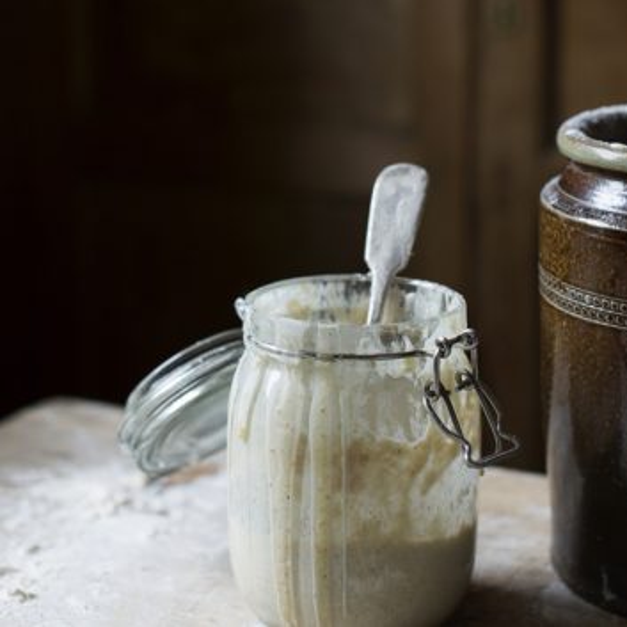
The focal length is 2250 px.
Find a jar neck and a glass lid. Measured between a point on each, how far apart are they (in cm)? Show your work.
Jar neck: pixel (345, 315), depth ≈ 98.6 cm
Glass lid: pixel (182, 405), depth ≈ 97.4 cm
Difference across the image ≈ 8.0 cm
Depth difference = 98.6 - 97.4 = 1.2 cm
Straight-line distance = √(difference across the image² + depth difference²) = √(8.0² + 1.2²) = 8.1 cm
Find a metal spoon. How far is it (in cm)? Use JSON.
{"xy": [391, 228], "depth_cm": 94.7}
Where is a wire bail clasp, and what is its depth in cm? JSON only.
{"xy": [482, 395], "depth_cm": 91.6}
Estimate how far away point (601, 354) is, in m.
0.927
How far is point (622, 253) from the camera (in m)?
0.912
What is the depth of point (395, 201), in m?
0.946
